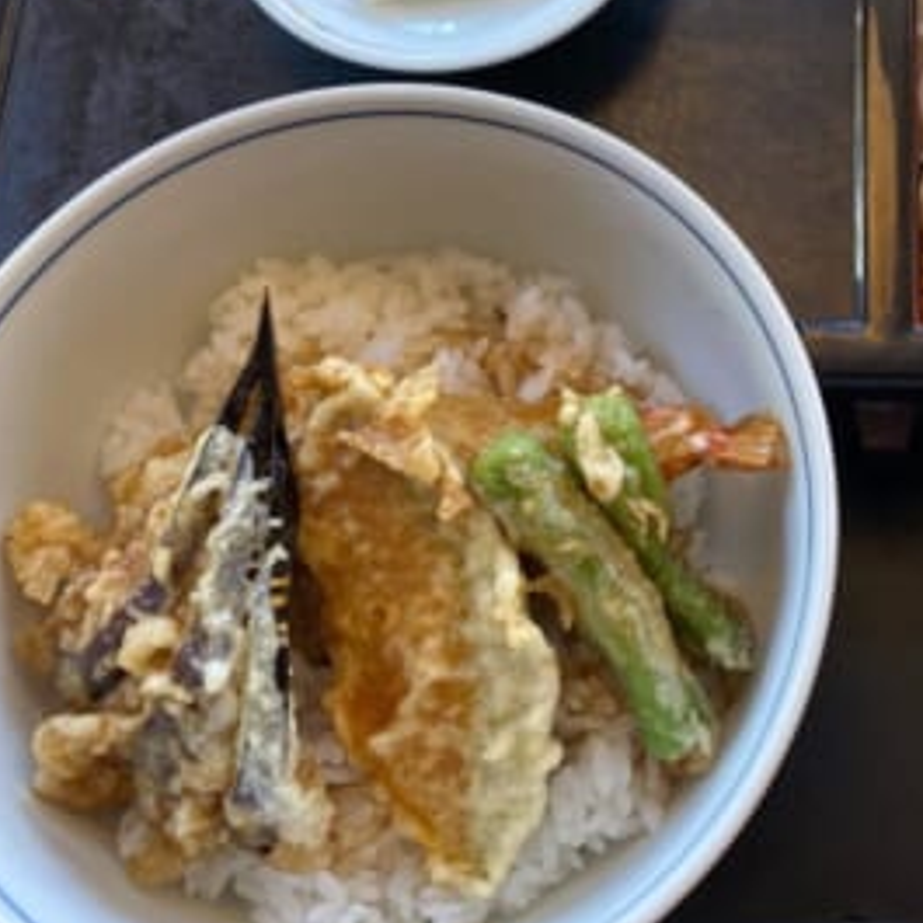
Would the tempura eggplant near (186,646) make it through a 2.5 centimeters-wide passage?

No

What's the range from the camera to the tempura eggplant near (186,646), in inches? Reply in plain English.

Looking through the camera, the tempura eggplant near (186,646) is about 16.5 inches away.

